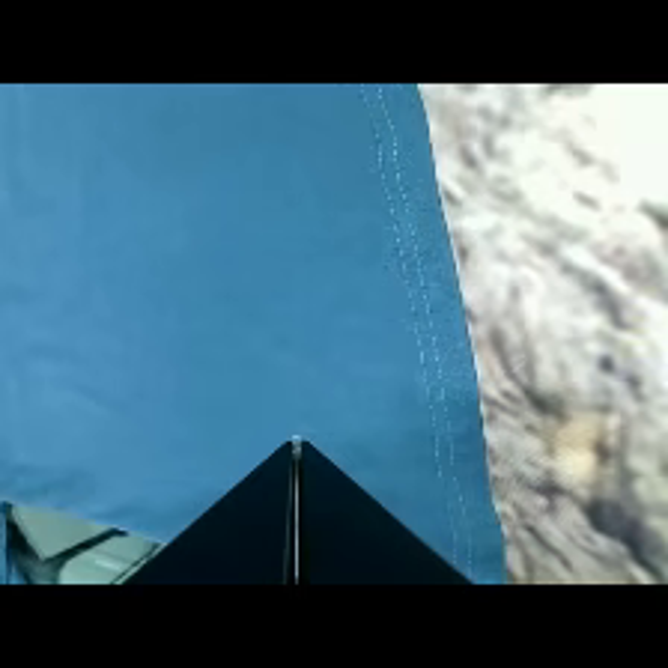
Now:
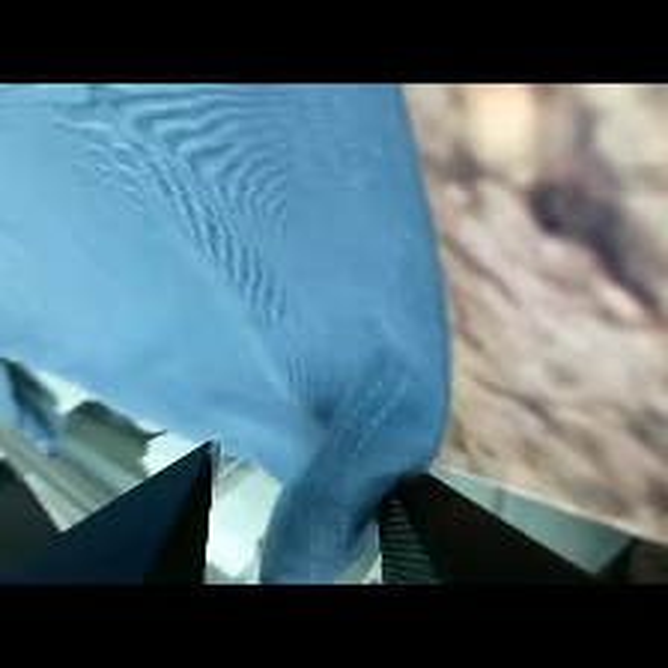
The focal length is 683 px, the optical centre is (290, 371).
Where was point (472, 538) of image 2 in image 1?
on the gripper
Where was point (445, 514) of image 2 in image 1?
on the gripper
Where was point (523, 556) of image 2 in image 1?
on the gripper
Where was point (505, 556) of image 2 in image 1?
on the gripper
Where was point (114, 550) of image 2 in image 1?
on the gripper
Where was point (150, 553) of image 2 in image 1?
on the gripper
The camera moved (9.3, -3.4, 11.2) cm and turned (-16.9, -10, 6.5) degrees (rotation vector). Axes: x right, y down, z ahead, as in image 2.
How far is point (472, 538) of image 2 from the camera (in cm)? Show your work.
In image 1: it moves with the camera, so can't triangulate
Depth: about 13.8 cm
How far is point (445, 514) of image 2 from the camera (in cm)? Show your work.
In image 1: it moves with the camera, so can't triangulate
Depth: about 14.9 cm
